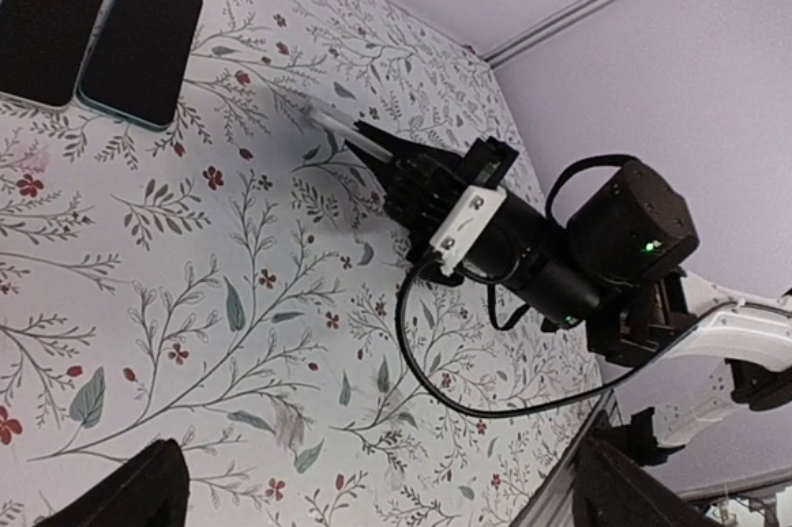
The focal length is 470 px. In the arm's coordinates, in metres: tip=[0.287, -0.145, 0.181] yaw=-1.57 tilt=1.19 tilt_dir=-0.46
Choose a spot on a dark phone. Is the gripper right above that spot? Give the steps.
Dark phone: at (32, 52)
Going straight down, the gripper lands at: (124, 457)
Gap right in the image ~ -0.129 m
Gap up in the image ~ 0.203 m
Image right, in the arm's axes = (cos(yaw), sin(yaw)) = (cos(-1.57), sin(-1.57)) = (0.001, -1.000)
Image up, in the arm's axes = (-sin(yaw), cos(yaw)) = (1.000, 0.001)
Move = gap right * image right + gap up * image up = -0.129 * (0.001, -1.000) + 0.203 * (1.000, 0.001) = (0.203, 0.129) m
New position = tip + move = (0.287, -0.145) + (0.203, 0.129) = (0.490, -0.016) m
Distance to move = sqrt(0.203**2 + 0.129**2) = 0.241 m
Lined up (within 0.02 m)? 0.241 >= 0.02, so no
